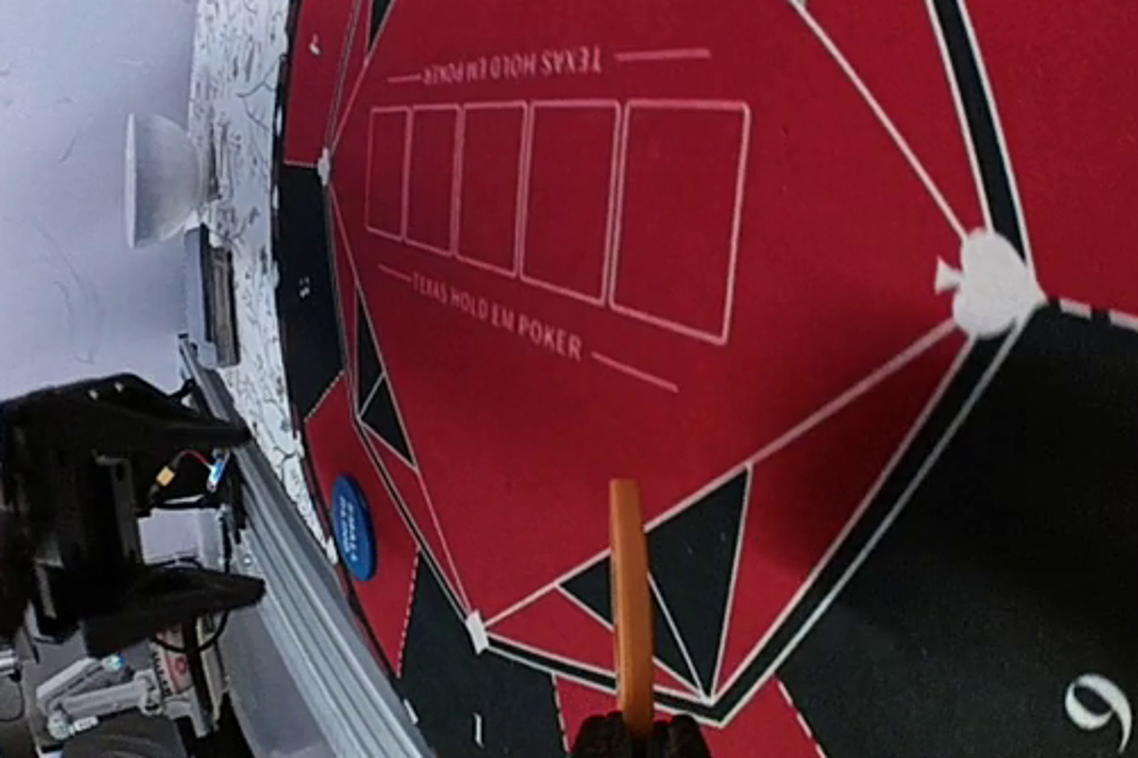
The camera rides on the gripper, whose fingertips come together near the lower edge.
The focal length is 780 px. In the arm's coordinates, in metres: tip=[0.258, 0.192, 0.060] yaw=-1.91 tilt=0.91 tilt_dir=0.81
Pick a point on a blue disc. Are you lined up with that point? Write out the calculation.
Blue disc: pixel (350, 511)
Going straight down, the gripper lands at: (867, 619)
Error right in the image ≈ -0.249 m
Error up in the image ≈ -0.039 m (as if seen from straight overhead; perspective puts the point's pixel above the landing spot)
Image right, in the arm's axes = (cos(yaw), sin(yaw)) = (cos(-1.91), sin(-1.91)) = (-0.333, -0.943)
Image up, in the arm's axes = (-sin(yaw), cos(yaw)) = (0.943, -0.333)
Move = error right × image right + error up × image up = -0.249 × (-0.333, -0.943) + (-0.039) × (0.943, -0.333) = (0.046, 0.248) m
Target = tip + move = (0.258, 0.192) + (0.046, 0.248) = (0.304, 0.440) m
Distance to move = √(0.046² + 0.248²) = 0.252 m
Lined up (within 0.02 m)? 0.252 ≥ 0.02, so no
